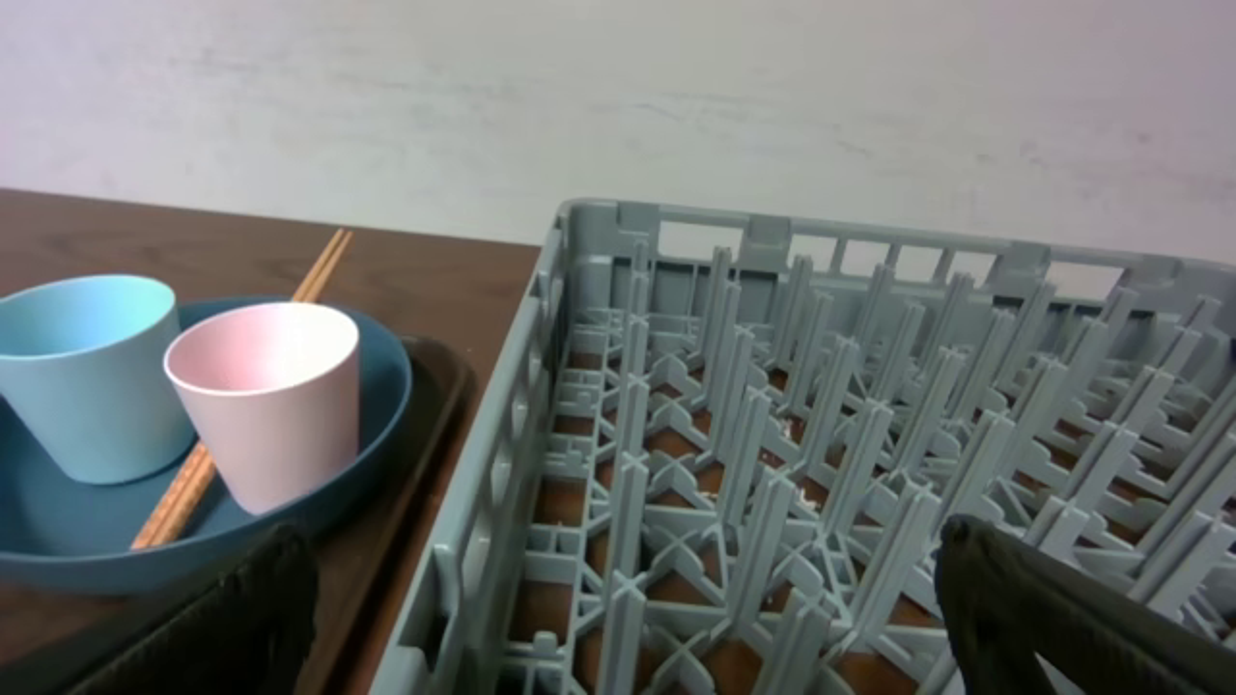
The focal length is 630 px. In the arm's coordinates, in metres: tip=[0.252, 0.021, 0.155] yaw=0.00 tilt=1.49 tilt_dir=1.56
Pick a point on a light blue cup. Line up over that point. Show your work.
Light blue cup: at (87, 327)
Where the gripper would land: below the picture
Error right in the picture ~ -0.258 m
Error up in the picture ~ 0.208 m
Picture right, in the arm's axes = (cos(yaw), sin(yaw)) = (cos(0.00), sin(0.00)) = (1.000, 0.000)
Picture up, in the arm's axes = (-sin(yaw), cos(yaw)) = (0.000, 1.000)
Move = error right * picture right + error up * picture up = -0.258 * (1.000, 0.000) + 0.208 * (0.000, 1.000) = (-0.258, 0.208) m
Goal = tip + move = (0.252, 0.021) + (-0.258, 0.208) = (-0.006, 0.229) m
Length of the move = sqrt((-0.258)**2 + 0.208**2) = 0.331 m
Lined up already (within 0.02 m)? 0.331 >= 0.02, so no
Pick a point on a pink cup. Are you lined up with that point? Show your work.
Pink cup: at (263, 365)
Where the gripper would land: below the picture
Error right in the picture ~ -0.166 m
Error up in the picture ~ 0.195 m
Picture right, in the arm's axes = (cos(yaw), sin(yaw)) = (cos(0.00), sin(0.00)) = (1.000, 0.000)
Picture up, in the arm's axes = (-sin(yaw), cos(yaw)) = (0.000, 1.000)
Move = error right * picture right + error up * picture up = -0.166 * (1.000, 0.000) + 0.195 * (0.000, 1.000) = (-0.166, 0.195) m
Goal = tip + move = (0.252, 0.021) + (-0.166, 0.195) = (0.086, 0.216) m
Length of the move = sqrt((-0.166)**2 + 0.195**2) = 0.256 m
Lined up (within 0.02 m)? 0.256 >= 0.02, so no
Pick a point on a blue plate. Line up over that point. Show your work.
Blue plate: at (70, 522)
Where the gripper would land: below the picture
Error right in the picture ~ -0.241 m
Error up in the picture ~ 0.142 m
Picture right, in the arm's axes = (cos(yaw), sin(yaw)) = (cos(0.00), sin(0.00)) = (1.000, 0.000)
Picture up, in the arm's axes = (-sin(yaw), cos(yaw)) = (0.000, 1.000)
Move = error right * picture right + error up * picture up = -0.241 * (1.000, 0.000) + 0.142 * (0.000, 1.000) = (-0.241, 0.142) m
Goal = tip + move = (0.252, 0.021) + (-0.241, 0.142) = (0.011, 0.163) m
Length of the move = sqrt((-0.241)**2 + 0.142**2) = 0.280 m
Lined up already (within 0.02 m)? 0.280 >= 0.02, so no
